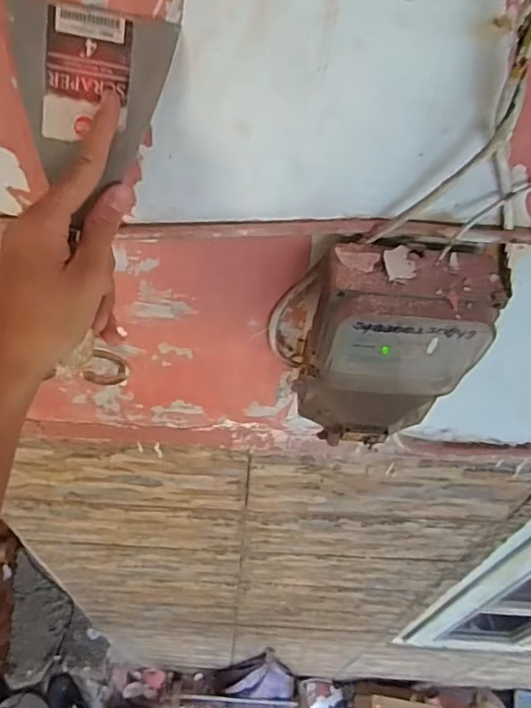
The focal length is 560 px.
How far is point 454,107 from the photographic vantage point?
14.18 inches

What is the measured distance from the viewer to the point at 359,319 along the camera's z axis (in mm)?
405

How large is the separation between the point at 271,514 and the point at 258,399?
297 millimetres

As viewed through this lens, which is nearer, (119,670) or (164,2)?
(164,2)

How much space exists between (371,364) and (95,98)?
0.287 m

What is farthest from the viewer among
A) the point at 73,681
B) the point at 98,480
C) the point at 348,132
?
the point at 73,681

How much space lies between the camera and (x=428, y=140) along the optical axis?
1.245 feet

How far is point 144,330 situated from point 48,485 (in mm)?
383

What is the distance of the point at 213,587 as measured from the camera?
118.0cm

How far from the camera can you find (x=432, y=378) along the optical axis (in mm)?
497

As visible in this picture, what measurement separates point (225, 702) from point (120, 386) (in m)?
1.927

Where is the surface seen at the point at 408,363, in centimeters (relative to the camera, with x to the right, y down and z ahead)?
(12.1, 0.9, 47.5)

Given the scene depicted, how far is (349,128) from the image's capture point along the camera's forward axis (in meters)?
0.372

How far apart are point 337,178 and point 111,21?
0.175m

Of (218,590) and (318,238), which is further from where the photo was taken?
(218,590)

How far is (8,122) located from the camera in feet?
1.231

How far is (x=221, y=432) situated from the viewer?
68.5 centimetres

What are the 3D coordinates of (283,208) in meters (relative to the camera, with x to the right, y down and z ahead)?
(0.014, -0.111, 0.426)

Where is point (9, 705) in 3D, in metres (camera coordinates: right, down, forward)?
(-0.945, 1.299, 2.024)

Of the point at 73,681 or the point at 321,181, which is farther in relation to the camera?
the point at 73,681

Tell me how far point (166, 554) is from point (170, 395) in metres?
0.500

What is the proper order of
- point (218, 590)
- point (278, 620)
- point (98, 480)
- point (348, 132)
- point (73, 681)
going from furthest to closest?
point (73, 681), point (278, 620), point (218, 590), point (98, 480), point (348, 132)

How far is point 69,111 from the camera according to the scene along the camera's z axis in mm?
333
